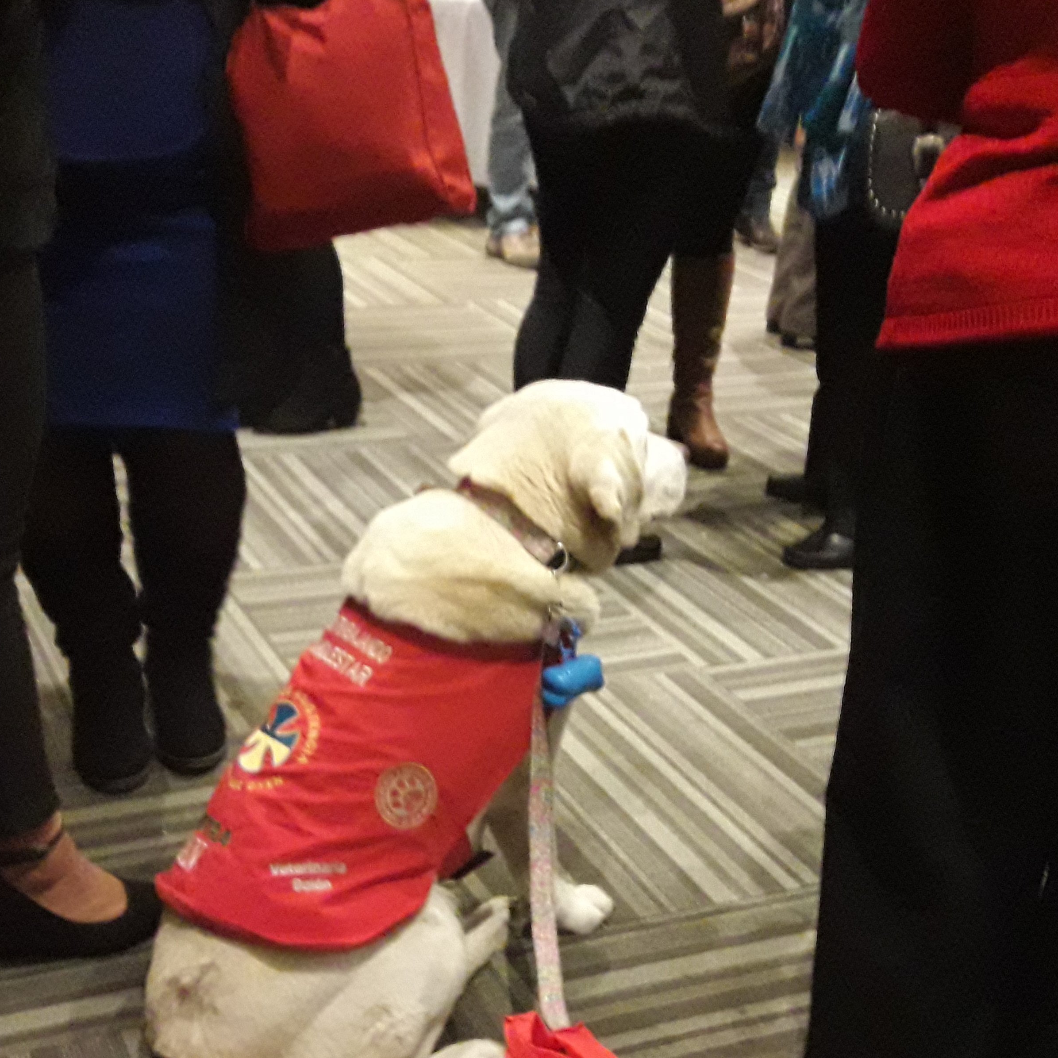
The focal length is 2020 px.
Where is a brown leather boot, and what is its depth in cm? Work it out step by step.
Position in the image: (697, 354)
Edges: (697, 467), (700, 255)
Size in the image = √((700 − 697)² + (467 − 255)²) = 212 px
Real size ≈ 40.9 cm
Depth = focal length × real size / size in the image = 2020 × 40.9 / 212 = 389.7 cm
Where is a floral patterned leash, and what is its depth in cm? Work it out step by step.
Position in the image: (545, 849)
Edges: (549, 1025), (553, 618)
Size in the image = √((553 − 549)² + (1025 − 618)²) = 407 px
Real size ≈ 43.3 cm
Depth = focal length × real size / size in the image = 2020 × 43.3 / 407 = 214.9 cm
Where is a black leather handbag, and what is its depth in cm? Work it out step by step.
Position in the image: (900, 164)
Edges: (881, 225), (915, 118)
Size in the image = √((915 − 881)² + (225 − 118)²) = 112 px
Real size ≈ 15.7 cm
Depth = focal length × real size / size in the image = 2020 × 15.7 / 112 = 283.2 cm
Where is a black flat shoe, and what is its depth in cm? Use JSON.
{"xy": [34, 923], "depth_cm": 234.5}
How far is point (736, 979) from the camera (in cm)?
244.5
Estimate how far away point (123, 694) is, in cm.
271.0
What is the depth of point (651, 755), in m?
2.884
